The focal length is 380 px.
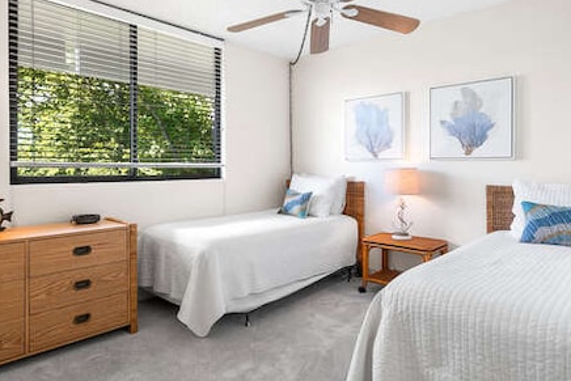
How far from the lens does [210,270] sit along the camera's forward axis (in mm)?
2516

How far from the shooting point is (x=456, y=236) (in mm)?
3443

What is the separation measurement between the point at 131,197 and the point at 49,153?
694mm

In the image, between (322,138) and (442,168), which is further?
(322,138)

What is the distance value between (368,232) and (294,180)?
954mm

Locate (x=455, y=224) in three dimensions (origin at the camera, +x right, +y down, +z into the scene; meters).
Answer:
(1.48, 0.29, 3.45)

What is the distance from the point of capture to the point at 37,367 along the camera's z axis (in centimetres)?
211

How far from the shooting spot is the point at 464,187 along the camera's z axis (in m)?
3.38

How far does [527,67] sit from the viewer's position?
9.94ft

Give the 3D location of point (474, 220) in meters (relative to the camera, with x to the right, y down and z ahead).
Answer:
(1.59, 0.25, 3.33)

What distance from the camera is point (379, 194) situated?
12.8ft

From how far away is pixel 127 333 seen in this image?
258 centimetres

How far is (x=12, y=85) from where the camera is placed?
2492 millimetres

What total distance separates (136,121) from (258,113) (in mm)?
1418

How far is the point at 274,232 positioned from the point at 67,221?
1536mm

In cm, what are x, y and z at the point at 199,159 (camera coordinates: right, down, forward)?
(-84, -31, 367)

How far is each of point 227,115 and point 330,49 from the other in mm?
1373

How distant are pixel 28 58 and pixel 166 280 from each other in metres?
1.85

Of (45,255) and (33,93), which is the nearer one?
(45,255)

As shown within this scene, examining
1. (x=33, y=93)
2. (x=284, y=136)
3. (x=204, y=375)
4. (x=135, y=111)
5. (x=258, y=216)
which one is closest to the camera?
(x=204, y=375)

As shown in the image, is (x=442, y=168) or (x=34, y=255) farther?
(x=442, y=168)

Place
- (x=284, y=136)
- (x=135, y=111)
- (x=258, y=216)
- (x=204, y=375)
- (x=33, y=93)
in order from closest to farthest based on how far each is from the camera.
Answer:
(x=204, y=375) → (x=33, y=93) → (x=135, y=111) → (x=258, y=216) → (x=284, y=136)

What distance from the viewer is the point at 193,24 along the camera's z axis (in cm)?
334
